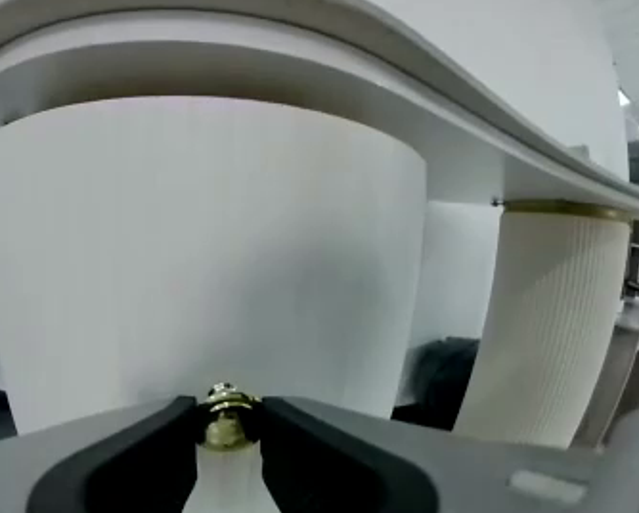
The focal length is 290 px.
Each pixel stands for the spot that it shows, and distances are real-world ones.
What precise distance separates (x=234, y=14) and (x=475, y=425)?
2.756 ft

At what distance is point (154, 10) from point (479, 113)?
0.23m

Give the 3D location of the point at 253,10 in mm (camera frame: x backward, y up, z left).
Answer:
(-94, 99, 20)

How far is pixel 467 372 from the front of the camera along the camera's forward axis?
0.78m

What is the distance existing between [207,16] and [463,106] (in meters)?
0.18

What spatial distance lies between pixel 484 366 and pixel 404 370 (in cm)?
30.2

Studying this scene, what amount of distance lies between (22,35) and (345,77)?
167mm

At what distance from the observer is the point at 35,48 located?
0.225ft

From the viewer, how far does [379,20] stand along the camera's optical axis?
4.56 inches

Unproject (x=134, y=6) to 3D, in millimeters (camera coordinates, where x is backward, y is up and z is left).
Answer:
(-74, 99, 63)

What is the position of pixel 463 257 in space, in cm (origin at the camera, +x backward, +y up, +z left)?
(-93.5, -0.2, -46.3)

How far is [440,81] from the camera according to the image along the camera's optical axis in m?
0.17

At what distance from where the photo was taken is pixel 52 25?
0.216 ft

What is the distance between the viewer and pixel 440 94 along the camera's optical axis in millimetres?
183

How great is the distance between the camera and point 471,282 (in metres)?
0.96

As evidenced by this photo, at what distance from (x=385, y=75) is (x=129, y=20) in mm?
128

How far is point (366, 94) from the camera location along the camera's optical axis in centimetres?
15.5

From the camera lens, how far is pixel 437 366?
0.82 meters
